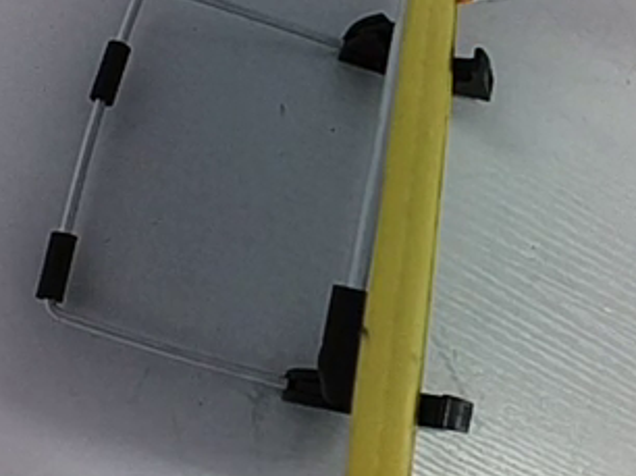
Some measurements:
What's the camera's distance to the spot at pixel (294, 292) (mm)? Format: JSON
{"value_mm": 289}
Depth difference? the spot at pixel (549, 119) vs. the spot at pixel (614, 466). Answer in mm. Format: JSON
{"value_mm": 44}
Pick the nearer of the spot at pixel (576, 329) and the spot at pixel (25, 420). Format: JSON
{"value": "spot at pixel (25, 420)"}
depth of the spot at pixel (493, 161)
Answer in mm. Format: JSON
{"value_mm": 326}
